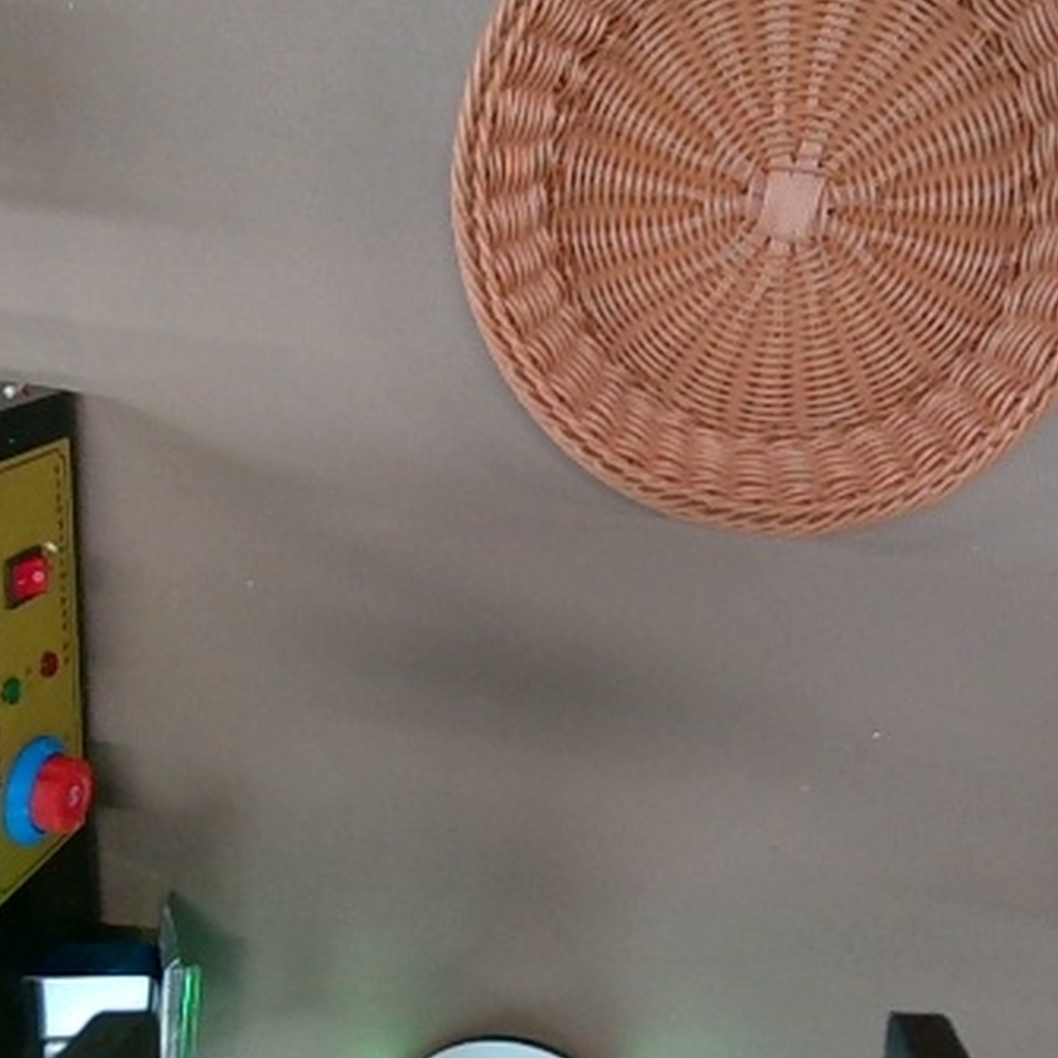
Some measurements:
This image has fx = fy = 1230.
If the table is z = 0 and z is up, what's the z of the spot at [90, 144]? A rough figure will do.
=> Approx. 0 inches.
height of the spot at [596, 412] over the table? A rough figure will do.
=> Approx. 2 inches.
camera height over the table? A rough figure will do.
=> Approx. 24 inches.
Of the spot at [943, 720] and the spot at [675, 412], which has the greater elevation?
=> The spot at [675, 412].
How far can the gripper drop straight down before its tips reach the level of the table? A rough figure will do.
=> Approx. 19 inches.
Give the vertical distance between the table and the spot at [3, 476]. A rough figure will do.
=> Approx. 3 inches.
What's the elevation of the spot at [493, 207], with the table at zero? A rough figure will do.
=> Approx. 2 inches.
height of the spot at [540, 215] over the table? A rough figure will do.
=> Approx. 1 inch.
